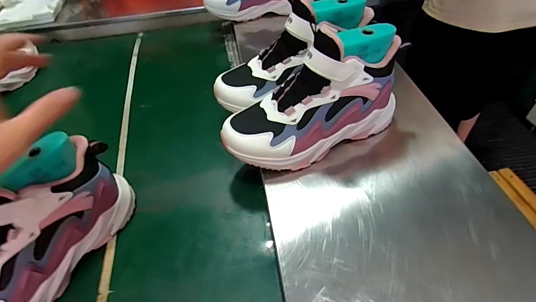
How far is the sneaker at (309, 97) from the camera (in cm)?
41.6
